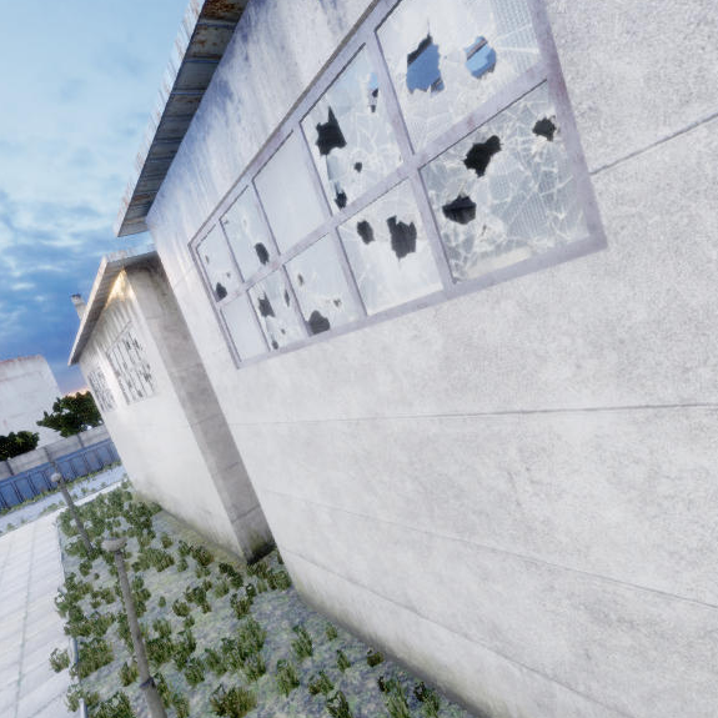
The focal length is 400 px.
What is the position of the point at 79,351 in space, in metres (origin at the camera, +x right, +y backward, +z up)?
(-12.93, -18.80, 0.31)

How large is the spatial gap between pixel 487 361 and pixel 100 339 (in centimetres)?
1563

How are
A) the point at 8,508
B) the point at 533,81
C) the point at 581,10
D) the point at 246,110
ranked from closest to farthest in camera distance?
the point at 581,10
the point at 533,81
the point at 246,110
the point at 8,508

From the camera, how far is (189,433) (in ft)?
33.1

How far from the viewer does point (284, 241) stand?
893 centimetres

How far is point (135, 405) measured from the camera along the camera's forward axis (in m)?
14.1

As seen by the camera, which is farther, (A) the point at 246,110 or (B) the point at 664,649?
(A) the point at 246,110

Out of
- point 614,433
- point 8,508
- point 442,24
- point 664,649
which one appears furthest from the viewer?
point 8,508

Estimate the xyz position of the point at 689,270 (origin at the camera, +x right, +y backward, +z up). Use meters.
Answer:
(1.67, -2.00, 0.44)

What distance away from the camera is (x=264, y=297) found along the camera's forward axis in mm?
8428

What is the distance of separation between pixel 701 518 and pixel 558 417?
94 centimetres

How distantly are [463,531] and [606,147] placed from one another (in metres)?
3.28

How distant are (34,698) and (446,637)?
903 cm

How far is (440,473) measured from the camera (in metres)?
3.81

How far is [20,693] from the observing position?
8.34 meters

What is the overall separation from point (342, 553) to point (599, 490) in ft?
14.0

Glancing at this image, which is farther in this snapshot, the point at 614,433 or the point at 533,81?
the point at 614,433

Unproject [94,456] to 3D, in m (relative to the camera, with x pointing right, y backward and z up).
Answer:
(-24.04, -36.58, -8.93)

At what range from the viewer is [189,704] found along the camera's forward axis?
6331 mm

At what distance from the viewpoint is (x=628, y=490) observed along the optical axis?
254 cm

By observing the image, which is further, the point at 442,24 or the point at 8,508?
the point at 8,508

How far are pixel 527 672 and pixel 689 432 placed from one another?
3104 mm

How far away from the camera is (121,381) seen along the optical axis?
15.1 m
